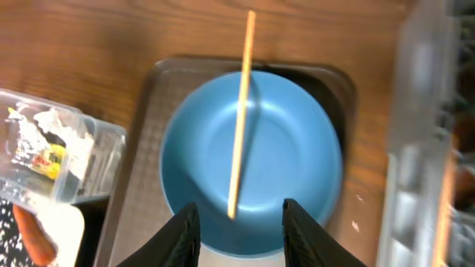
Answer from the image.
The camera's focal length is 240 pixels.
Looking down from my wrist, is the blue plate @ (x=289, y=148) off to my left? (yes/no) No
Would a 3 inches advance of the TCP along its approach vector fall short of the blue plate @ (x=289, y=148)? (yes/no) Yes
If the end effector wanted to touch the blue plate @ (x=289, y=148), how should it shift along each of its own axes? Right 2.5 inches, down 2.7 inches, forward 7.3 inches
